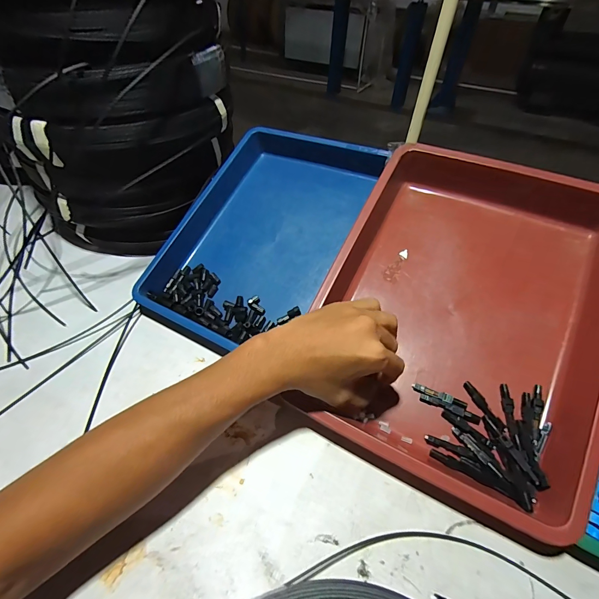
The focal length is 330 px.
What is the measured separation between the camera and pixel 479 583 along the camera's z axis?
0.835ft

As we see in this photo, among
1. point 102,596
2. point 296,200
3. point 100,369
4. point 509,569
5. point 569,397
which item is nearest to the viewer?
point 102,596

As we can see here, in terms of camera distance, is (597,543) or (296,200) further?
(296,200)

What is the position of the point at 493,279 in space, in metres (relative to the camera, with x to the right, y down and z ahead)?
(0.222, -0.023, 0.382)

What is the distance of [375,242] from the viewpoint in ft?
1.373

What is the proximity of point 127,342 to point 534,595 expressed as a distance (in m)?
0.445

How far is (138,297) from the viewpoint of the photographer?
41.7cm

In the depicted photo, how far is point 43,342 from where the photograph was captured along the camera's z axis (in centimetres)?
38.6

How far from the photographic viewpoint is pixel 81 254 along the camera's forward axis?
0.519 meters

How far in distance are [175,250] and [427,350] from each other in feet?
1.115

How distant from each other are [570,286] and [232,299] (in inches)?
15.17

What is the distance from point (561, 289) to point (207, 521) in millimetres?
421

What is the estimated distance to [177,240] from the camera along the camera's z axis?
44.5 centimetres

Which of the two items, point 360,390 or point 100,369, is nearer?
point 360,390

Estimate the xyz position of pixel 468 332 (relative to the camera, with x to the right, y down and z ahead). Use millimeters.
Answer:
(184, 36, 361)

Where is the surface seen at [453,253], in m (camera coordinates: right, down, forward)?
(0.185, -0.056, 0.401)

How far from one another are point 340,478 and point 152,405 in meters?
0.179

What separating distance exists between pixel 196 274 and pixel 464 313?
1.096 ft

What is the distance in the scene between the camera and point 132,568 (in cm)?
25.0

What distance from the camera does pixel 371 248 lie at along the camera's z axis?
416mm

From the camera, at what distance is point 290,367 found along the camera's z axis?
263 millimetres

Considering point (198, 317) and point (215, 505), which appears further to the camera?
point (198, 317)

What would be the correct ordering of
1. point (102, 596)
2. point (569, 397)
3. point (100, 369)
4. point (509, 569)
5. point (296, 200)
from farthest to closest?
point (296, 200) > point (100, 369) > point (569, 397) > point (509, 569) > point (102, 596)
